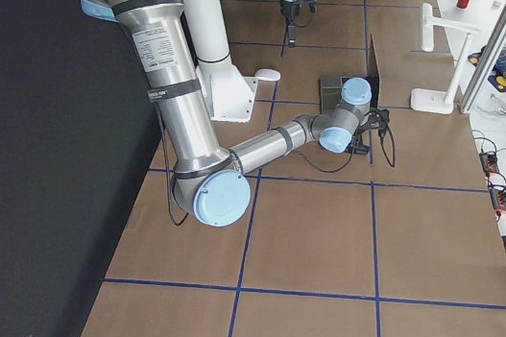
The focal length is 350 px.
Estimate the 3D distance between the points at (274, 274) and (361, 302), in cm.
26.5
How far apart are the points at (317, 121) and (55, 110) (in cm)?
66.5
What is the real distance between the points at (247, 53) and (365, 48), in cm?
56.5
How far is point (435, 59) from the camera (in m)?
1.65
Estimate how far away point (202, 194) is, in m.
0.66
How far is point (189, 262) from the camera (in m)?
1.07
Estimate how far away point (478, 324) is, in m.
0.97
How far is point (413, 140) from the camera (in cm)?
135.8
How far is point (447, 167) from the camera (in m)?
1.29
